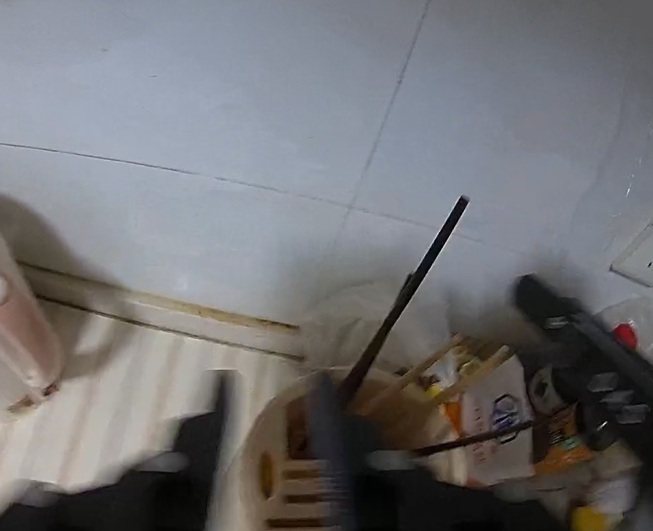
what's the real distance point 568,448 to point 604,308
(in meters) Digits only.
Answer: 0.135
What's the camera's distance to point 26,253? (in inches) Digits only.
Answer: 13.9
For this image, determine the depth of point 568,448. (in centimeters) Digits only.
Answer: 31.4
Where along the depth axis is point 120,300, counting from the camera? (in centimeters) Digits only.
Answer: 38.7
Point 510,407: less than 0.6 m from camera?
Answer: yes
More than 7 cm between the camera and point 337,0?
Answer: yes
